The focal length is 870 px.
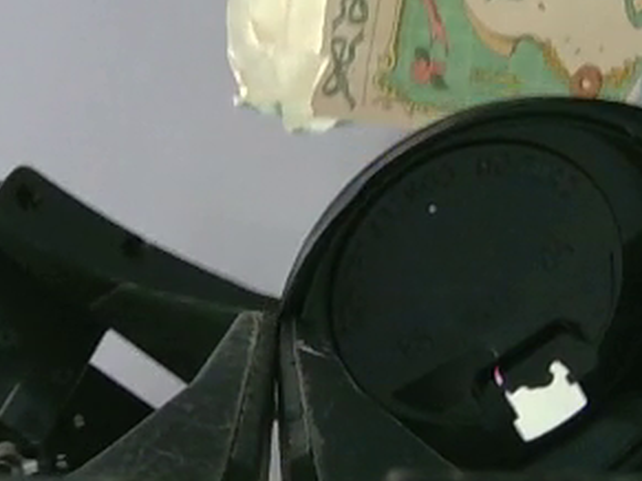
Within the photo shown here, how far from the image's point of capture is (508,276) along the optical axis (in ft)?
0.539

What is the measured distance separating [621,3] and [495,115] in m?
0.313

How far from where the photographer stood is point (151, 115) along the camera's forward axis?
705 mm

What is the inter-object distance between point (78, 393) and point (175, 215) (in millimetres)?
504

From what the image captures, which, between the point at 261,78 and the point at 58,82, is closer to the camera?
the point at 261,78

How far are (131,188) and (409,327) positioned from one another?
587 mm

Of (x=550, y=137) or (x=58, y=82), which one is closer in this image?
(x=550, y=137)

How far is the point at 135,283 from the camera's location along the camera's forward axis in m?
0.230

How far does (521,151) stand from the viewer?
0.155 m

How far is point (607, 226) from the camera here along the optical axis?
166 mm

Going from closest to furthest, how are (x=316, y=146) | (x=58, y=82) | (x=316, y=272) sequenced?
(x=316, y=272) < (x=58, y=82) < (x=316, y=146)

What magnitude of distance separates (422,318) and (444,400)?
0.74 inches

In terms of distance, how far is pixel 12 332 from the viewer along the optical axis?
0.232 meters

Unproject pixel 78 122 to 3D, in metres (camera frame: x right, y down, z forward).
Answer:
(-0.194, -0.094, 0.686)

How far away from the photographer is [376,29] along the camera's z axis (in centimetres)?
37.4

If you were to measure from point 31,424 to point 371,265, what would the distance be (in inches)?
4.62

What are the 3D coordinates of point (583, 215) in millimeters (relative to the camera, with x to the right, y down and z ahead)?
(49, -5, 164)

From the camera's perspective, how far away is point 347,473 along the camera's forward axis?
0.080m

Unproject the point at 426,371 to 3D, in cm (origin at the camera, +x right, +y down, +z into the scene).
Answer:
(2.0, 2.5, 16.8)

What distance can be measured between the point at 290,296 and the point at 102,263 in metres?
0.100

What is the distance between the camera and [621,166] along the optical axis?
0.530 ft

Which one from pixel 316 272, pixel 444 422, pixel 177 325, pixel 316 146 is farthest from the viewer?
pixel 316 146

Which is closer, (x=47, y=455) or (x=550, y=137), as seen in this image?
(x=550, y=137)
